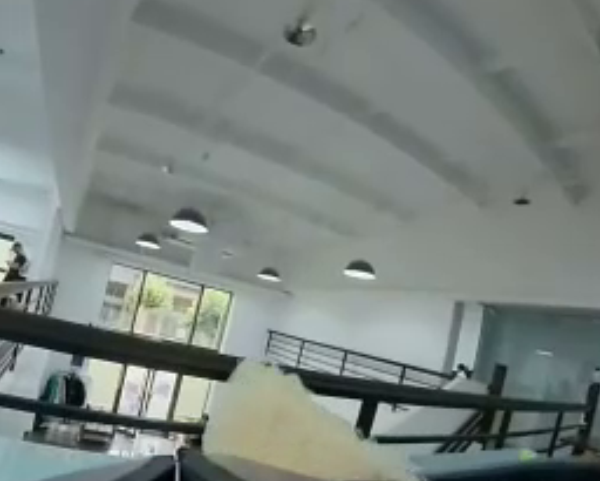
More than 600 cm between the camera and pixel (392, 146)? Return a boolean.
false
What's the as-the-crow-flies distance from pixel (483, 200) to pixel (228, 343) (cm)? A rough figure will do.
Close to 487 cm.
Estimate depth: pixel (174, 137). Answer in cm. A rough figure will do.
Roughly 456 cm.
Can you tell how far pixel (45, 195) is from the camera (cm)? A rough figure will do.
Close to 410 cm.
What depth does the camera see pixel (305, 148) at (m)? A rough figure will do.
Close to 4.72 m.
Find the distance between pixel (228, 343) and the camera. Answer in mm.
6380 mm or so.
